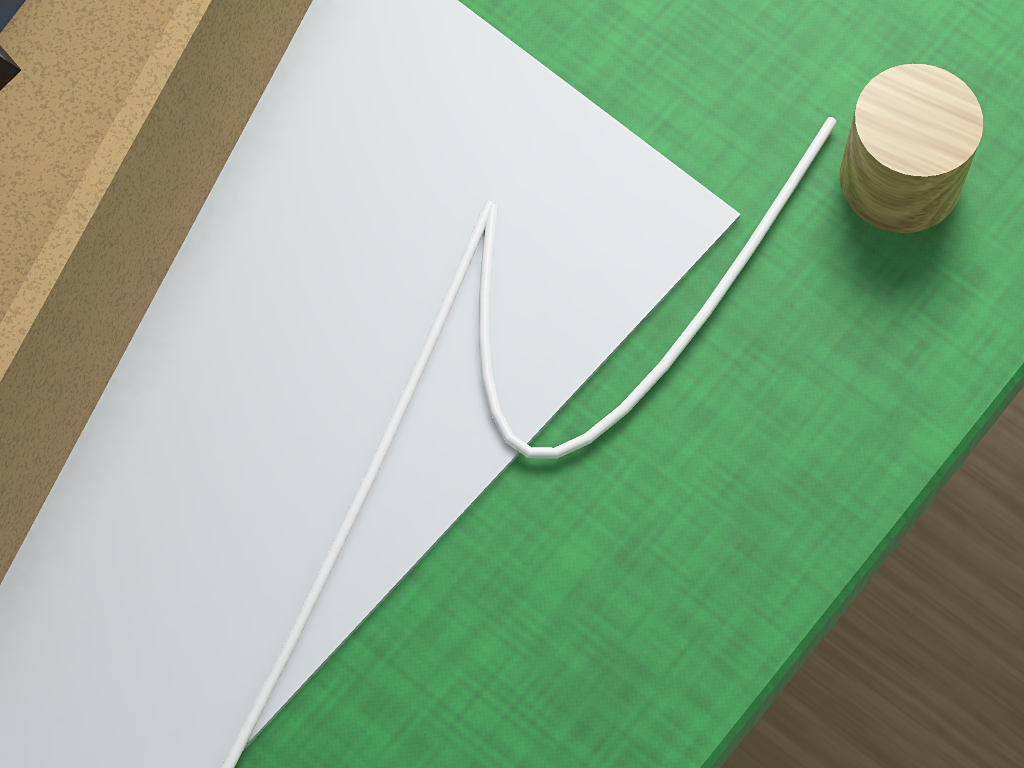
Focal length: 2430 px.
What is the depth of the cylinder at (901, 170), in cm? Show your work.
True span ≈ 4.9 cm
Edge pixels: (883, 228), (936, 67)
Apparent span = √((936 - 883)² + (228 - 67)²) = 169 px
Distance from the camera = focal length · true span / apparent span = 2430 · 4.9 / 169 = 70.5 cm
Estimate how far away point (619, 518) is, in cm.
67.5
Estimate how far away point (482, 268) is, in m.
0.70
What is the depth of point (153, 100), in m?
0.64
